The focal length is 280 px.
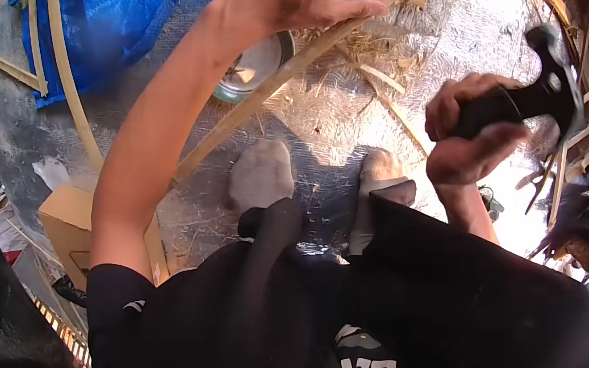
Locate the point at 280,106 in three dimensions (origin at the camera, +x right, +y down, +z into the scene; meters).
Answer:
(-0.020, -0.107, 0.368)

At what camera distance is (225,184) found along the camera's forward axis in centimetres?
43.7

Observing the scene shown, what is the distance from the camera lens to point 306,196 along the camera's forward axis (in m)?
0.447

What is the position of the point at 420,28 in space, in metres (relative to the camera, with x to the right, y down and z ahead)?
(0.133, -0.168, 0.238)

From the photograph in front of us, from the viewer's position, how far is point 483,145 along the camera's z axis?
0.154 metres

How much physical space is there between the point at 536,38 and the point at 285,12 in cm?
46.0

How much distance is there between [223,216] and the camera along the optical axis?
1.607 ft

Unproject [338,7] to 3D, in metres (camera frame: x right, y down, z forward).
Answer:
(0.034, -0.151, 0.199)

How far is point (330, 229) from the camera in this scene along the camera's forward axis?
0.500 m

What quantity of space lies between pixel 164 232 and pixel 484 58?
655mm

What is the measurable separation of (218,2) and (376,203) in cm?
31.5

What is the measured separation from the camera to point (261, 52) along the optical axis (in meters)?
0.327

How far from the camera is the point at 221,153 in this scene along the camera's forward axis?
40.4 centimetres

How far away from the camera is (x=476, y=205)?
0.250 m

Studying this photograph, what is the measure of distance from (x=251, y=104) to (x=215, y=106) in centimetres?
11.8

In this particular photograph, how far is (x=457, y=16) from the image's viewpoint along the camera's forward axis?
0.948 ft

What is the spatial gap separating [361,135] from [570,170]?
588mm

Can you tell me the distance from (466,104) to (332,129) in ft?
0.757
